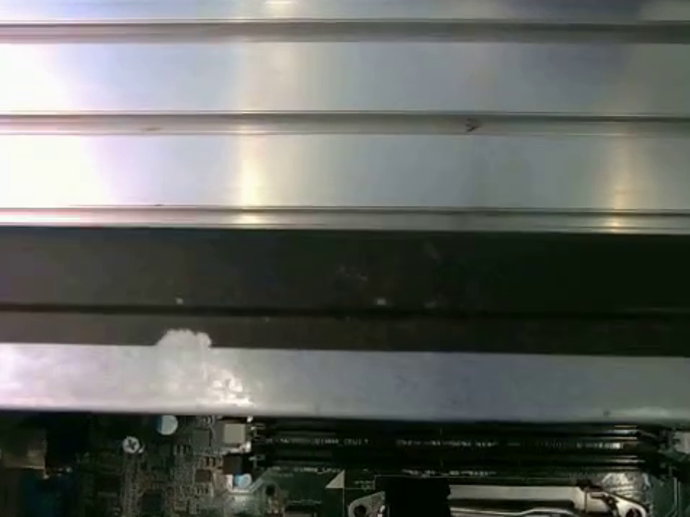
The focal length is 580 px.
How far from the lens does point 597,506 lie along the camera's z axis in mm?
188

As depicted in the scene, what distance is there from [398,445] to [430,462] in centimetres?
1.3

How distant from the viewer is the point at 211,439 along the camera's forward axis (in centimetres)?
20.5

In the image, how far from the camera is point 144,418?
0.208 meters

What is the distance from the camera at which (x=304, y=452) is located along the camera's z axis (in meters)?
0.201

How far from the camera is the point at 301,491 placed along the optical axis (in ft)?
0.656

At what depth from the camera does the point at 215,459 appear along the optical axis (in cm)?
20.4

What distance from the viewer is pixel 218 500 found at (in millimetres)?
202

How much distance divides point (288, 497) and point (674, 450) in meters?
0.132

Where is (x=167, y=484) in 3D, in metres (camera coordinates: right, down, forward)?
(-0.063, 0.080, 0.204)

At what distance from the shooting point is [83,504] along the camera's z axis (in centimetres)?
20.6

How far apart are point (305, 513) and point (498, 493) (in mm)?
67

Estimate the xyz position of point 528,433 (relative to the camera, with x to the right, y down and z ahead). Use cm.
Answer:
(6.4, 6.1, 19.4)

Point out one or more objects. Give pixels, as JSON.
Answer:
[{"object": "case wall", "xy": [382, 147]}]

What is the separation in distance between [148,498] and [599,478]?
158 mm
